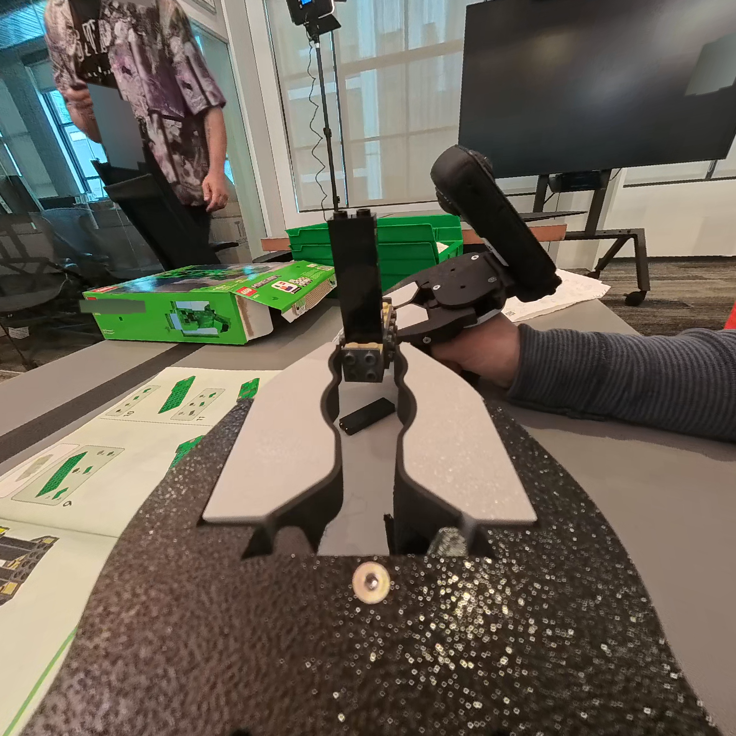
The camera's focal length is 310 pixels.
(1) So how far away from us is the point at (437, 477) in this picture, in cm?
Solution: 7.1 centimeters
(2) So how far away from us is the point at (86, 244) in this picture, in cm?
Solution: 299.0 centimeters
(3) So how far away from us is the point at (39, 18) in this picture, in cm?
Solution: 314.8 centimeters
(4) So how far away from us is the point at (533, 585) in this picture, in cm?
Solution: 5.0 centimeters
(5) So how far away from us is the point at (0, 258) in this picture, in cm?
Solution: 235.7 centimeters
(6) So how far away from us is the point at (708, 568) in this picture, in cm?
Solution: 14.8 centimeters
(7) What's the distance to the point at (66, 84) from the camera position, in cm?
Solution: 110.2 centimeters
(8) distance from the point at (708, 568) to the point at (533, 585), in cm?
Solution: 18.0 centimeters
